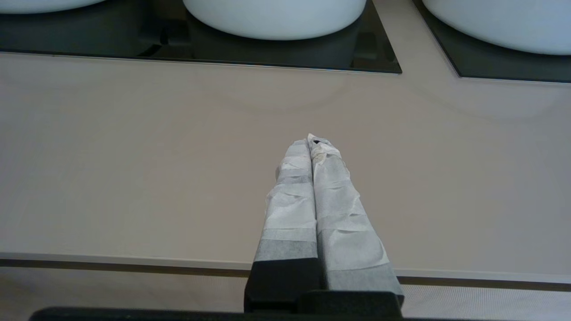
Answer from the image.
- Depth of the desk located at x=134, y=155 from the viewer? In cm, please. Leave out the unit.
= 28
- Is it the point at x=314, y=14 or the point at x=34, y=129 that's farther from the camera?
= point at x=314, y=14
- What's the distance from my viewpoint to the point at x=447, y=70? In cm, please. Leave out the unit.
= 39
